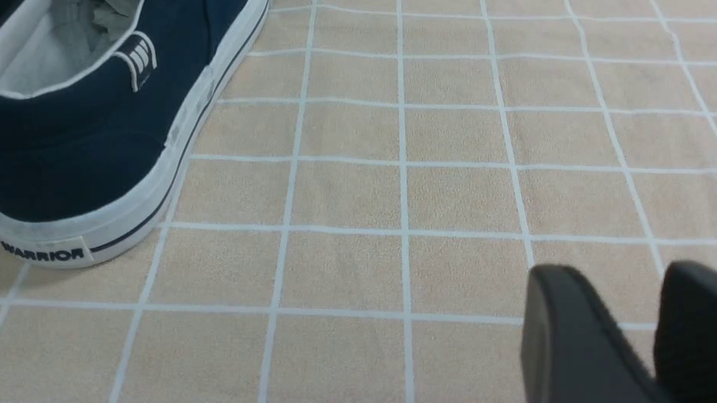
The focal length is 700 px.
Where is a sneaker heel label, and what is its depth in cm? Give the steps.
Pixel: (63, 249)
Edges: (4, 249), (89, 250)
Apparent size = sqrt((89 - 4)**2 + (250 - 249)**2) = 85 px
Physical size ~ 3.2 cm
Distance from the camera = focal length * physical size / apparent size = 700 * 3.2 / 85 = 26.4 cm
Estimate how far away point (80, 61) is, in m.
0.328
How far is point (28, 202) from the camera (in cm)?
24.1
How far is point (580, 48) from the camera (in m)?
0.365
